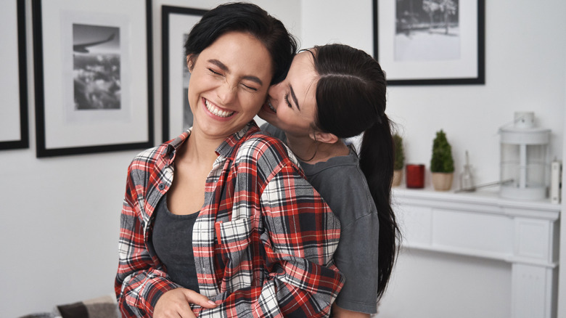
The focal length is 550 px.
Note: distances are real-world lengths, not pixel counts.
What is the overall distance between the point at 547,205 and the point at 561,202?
0.20 feet

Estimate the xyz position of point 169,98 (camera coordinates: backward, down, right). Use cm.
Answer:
(-300, -33, -62)

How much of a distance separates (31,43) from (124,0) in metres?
0.53

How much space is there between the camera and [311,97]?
1.28 m

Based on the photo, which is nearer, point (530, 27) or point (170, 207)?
point (170, 207)

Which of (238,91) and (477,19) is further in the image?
(477,19)

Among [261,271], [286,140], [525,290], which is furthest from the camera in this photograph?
[525,290]

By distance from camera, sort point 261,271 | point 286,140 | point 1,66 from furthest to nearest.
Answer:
point 1,66
point 286,140
point 261,271

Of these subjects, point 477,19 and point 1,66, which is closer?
point 1,66

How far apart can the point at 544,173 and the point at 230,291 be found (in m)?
2.16

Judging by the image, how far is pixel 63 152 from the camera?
8.40ft

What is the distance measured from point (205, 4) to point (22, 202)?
4.86 feet

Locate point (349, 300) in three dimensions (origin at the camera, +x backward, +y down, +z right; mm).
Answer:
(-1265, 324, 152)

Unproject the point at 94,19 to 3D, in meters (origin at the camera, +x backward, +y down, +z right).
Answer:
(-2.64, -0.67, -0.90)

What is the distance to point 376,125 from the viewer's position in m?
1.43

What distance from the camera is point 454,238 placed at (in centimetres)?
296

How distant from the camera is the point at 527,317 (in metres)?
2.73

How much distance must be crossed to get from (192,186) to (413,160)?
2.17 meters

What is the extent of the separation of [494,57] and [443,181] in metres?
0.72

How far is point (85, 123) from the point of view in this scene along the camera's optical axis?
2.65 meters

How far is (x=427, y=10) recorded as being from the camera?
10.3 ft

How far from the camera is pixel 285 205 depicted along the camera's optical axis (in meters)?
1.14

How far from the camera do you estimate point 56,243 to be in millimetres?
2592
